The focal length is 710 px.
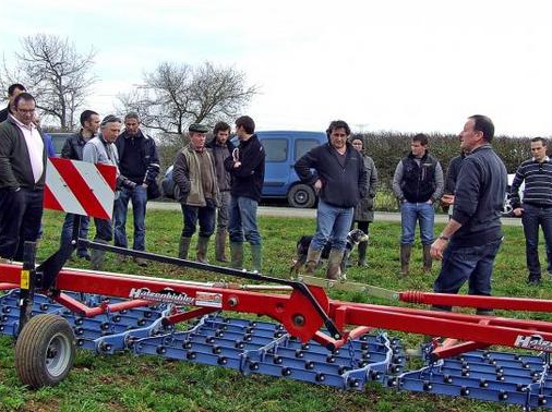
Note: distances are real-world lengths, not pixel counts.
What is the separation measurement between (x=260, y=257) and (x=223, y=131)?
180 cm

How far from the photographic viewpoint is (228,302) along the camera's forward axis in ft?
15.8

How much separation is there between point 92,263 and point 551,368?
558cm

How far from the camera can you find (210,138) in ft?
33.0

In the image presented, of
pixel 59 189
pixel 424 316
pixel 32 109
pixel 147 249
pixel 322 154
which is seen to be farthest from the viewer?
pixel 147 249

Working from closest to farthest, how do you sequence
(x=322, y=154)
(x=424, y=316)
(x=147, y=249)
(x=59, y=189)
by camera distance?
1. (x=424, y=316)
2. (x=59, y=189)
3. (x=322, y=154)
4. (x=147, y=249)

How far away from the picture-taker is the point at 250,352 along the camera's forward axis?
198 inches

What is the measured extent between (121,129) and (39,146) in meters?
1.91

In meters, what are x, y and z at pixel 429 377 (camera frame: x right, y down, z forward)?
(1.03, 1.16, 4.84)

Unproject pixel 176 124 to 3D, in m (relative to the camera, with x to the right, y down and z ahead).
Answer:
(-6.35, -5.17, 44.96)

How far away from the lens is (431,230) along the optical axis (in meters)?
10.4

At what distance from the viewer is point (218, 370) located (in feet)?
16.9

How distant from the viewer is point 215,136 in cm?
975

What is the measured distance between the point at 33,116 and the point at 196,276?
2878 millimetres

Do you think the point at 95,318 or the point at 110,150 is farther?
the point at 110,150

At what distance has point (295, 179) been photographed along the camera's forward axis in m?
19.4

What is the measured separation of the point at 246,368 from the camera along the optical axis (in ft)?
16.2

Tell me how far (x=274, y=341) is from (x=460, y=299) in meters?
1.39

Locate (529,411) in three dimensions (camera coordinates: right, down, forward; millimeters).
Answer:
(1652, 1340, 4687)

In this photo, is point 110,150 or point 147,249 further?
point 147,249

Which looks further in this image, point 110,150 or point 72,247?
point 110,150

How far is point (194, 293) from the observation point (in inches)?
193

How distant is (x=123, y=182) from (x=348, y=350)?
4909 mm
